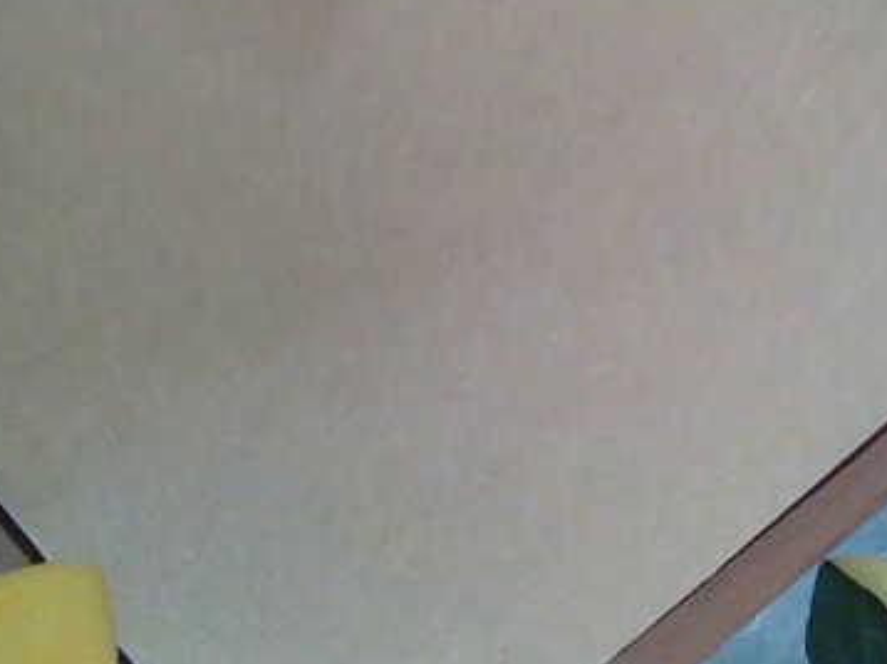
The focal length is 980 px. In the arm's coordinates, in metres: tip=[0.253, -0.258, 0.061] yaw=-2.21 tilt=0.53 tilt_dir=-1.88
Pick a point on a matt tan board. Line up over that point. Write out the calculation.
Matt tan board: at (405, 125)
Going straight down, the gripper lands at: (289, 413)
Error right in the picture ≈ 0.019 m
Error up in the picture ≈ 0.039 m
Picture right, in the arm's axes = (cos(yaw), sin(yaw)) = (cos(-2.21), sin(-2.21)) = (-0.597, -0.803)
Picture up, in the arm's axes = (-sin(yaw), cos(yaw)) = (0.803, -0.597)
Move = error right × picture right + error up × picture up = 0.019 × (-0.597, -0.803) + 0.039 × (0.803, -0.597) = (0.020, -0.039) m
New position = tip + move = (0.253, -0.258) + (0.020, -0.039) = (0.273, -0.297) m
Length of the move = √(0.020² + (-0.039)²) = 0.044 m
Lined up before the move (within 0.02 m)? 0.044 ≥ 0.02, so no
